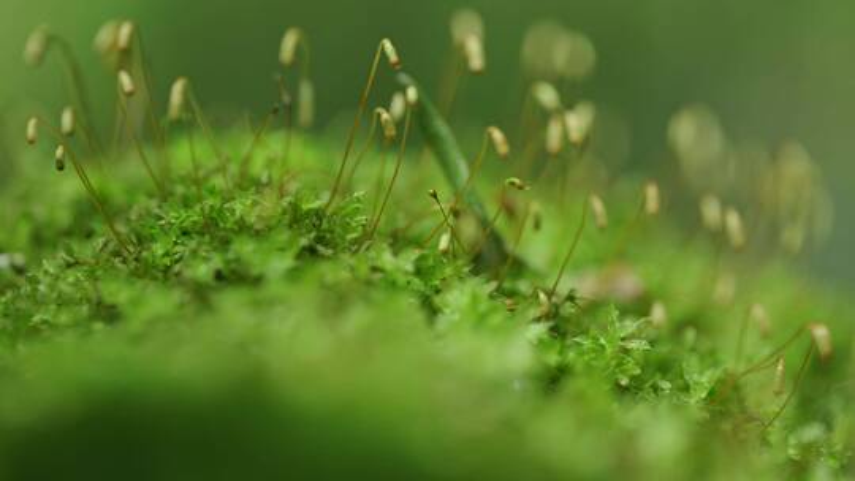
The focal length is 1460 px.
Okay, the spot at (171, 312) versus the tiny green sprout seen at (363, 106): which one's closer to the camera?

The spot at (171, 312)

How far into the scene is the spot at (184, 220), counting from the camera?

~17.6 centimetres

Given 11 centimetres, is the spot at (98, 317) nearer the camera than that? Write 1 for yes and 0 for no.

0

Is the spot at (122, 244) less than 40 centimetres from the camera? Write 1 for yes and 0 for no.

1

